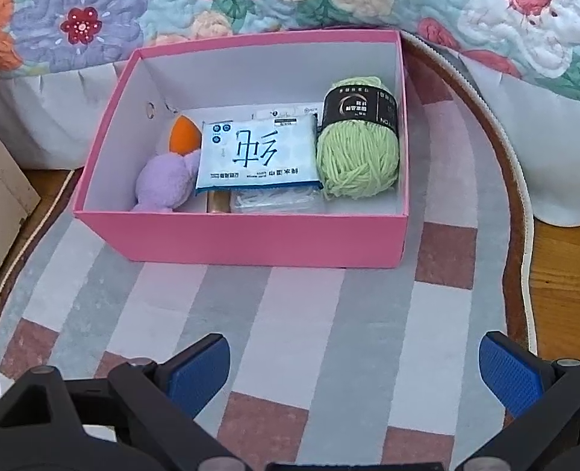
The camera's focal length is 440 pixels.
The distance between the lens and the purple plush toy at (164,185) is 42 centimetres.
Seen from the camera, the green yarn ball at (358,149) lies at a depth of 38 centimetres.
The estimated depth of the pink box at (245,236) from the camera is 36 centimetres.
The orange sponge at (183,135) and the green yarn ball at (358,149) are 19 centimetres apart.
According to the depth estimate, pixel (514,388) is 10 centimetres from the camera.
